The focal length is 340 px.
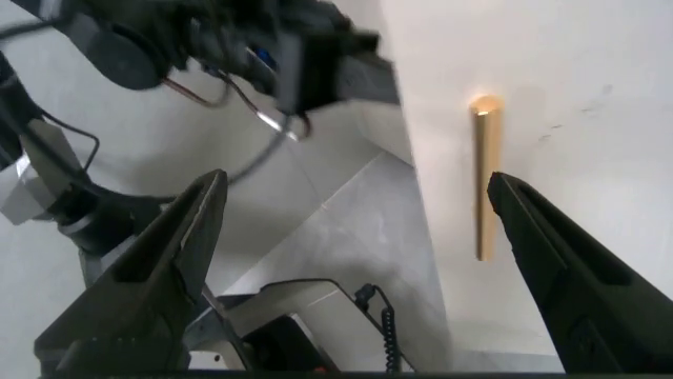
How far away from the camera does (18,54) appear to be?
1.659 ft

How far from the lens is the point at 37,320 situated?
67.4cm

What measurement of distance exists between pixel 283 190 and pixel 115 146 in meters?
0.419

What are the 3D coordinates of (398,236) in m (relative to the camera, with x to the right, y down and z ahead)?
(0.168, 0.127, 0.926)

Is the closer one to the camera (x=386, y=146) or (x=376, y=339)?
(x=376, y=339)

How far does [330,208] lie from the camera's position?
3.452 ft

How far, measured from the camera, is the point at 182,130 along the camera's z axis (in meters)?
0.706

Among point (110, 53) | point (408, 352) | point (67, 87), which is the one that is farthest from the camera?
point (408, 352)

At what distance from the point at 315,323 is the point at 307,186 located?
45.8 centimetres

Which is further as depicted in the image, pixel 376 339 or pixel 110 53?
pixel 376 339

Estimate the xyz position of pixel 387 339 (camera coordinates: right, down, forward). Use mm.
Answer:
(83, 239, 546)

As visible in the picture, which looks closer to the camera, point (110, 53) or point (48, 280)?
point (110, 53)

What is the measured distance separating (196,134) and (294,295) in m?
0.391

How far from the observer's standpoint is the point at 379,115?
84.8 centimetres

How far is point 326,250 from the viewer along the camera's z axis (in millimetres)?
979

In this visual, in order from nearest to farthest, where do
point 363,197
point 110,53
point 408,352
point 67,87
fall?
point 110,53
point 67,87
point 408,352
point 363,197

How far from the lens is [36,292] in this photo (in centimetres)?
64.4

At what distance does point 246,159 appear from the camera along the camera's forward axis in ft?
2.751

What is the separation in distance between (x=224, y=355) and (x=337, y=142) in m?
0.675

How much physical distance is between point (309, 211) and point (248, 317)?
440 mm

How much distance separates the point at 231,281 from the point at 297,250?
222 mm

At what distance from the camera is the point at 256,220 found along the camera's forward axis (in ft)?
3.159

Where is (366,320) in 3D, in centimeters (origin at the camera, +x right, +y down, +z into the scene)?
(5.4, 22.8, 59.8)
